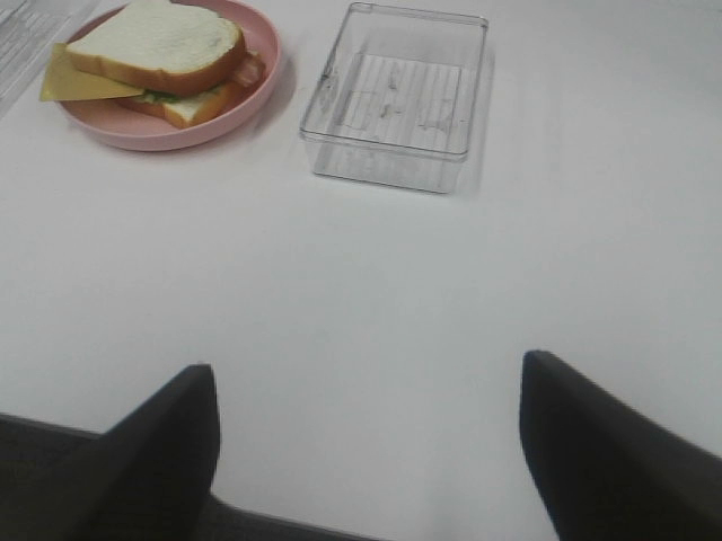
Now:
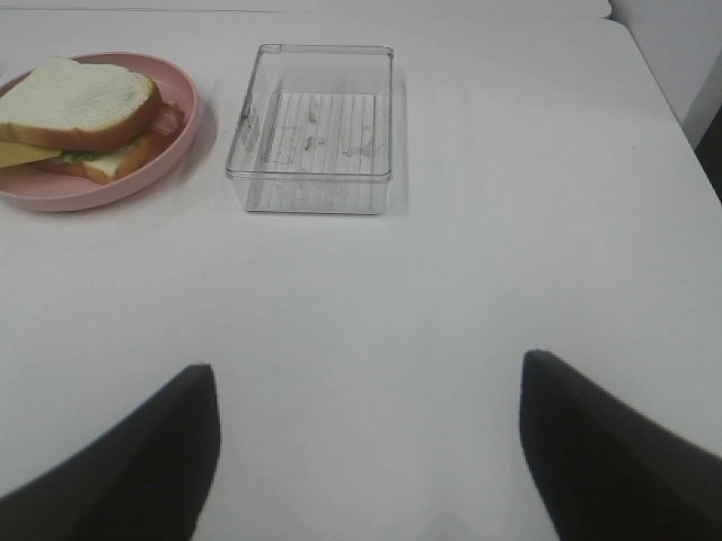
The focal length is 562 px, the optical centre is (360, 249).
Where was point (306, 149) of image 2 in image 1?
[381, 116]
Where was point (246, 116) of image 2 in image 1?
[327, 76]
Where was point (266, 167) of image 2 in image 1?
[339, 130]
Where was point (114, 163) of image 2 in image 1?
[192, 109]
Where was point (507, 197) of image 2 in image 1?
[586, 194]
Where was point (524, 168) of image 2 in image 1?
[610, 165]
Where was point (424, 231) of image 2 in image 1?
[492, 218]
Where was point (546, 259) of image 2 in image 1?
[619, 266]
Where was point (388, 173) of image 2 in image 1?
[464, 152]
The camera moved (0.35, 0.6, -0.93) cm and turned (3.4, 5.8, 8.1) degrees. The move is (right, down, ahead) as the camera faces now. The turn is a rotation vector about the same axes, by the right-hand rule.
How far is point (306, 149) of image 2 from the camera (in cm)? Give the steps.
Match in image 1: (381, 116)
Lens distortion: small
Without the rotation = (381, 116) rotated by (-3.4, -5.8, -8.1) degrees = (308, 153)
Parallax in y = 153 - 149 = 4 px, too small to triangulate
Estimated depth ~ 53.0 cm
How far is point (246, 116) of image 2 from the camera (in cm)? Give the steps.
Match in image 1: (327, 76)
Lens distortion: small
Without the rotation = (327, 76) rotated by (-3.4, -5.8, -8.1) degrees = (249, 120)
Parallax in y = 120 - 116 = 4 px, too small to triangulate
Estimated depth ~ 49.4 cm
